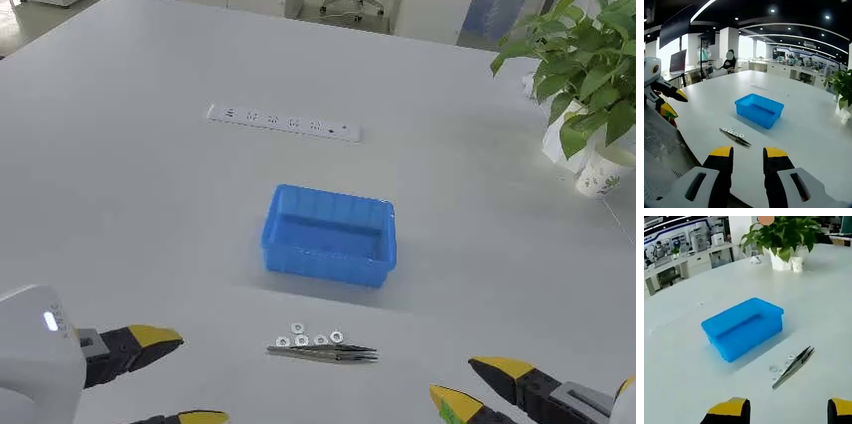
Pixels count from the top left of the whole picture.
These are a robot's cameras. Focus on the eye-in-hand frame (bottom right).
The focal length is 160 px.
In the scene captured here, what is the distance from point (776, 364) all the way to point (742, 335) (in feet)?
0.283

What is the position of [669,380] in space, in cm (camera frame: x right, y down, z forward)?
(-18.2, 12.8, 31.4)

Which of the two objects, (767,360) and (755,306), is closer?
(767,360)

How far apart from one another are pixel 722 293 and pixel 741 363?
41.3 centimetres

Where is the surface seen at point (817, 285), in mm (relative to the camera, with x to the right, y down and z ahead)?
(265, -138, 576)

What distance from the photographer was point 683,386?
0.960 feet

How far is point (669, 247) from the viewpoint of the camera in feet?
15.696

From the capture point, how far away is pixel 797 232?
0.629 meters

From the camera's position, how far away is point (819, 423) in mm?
176

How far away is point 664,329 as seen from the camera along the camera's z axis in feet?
1.698

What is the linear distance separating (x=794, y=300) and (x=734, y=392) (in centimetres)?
34.4

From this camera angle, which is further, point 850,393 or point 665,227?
point 665,227

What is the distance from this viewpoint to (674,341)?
44.2cm

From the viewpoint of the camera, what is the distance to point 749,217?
9.378 ft

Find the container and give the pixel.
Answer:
(743, 327)

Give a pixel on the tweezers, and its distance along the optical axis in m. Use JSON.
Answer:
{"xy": [794, 365], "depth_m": 0.281}

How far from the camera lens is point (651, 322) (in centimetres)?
60.4

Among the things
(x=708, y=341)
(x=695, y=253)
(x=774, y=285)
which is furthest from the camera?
(x=695, y=253)

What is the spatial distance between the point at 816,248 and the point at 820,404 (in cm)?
154.5
